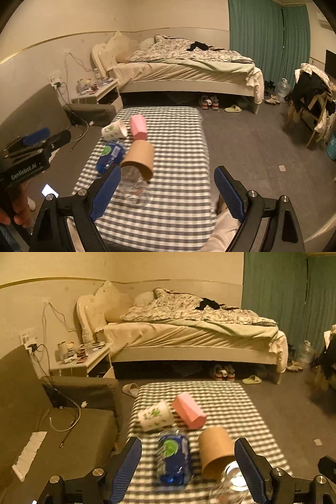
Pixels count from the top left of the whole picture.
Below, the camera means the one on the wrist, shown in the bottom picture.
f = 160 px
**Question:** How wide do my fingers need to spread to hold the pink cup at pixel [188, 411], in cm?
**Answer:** Around 5.7 centimeters.

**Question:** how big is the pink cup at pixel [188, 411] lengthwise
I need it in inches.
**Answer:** Around 4.2 inches.

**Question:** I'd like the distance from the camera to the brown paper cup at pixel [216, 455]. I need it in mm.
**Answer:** Around 270 millimeters.

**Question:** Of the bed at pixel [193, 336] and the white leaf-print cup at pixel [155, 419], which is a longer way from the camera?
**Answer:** The bed.

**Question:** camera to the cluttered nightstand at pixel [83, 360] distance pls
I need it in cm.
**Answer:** Around 92.1 centimeters.

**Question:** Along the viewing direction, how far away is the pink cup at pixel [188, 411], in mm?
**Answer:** Around 409 millimeters.

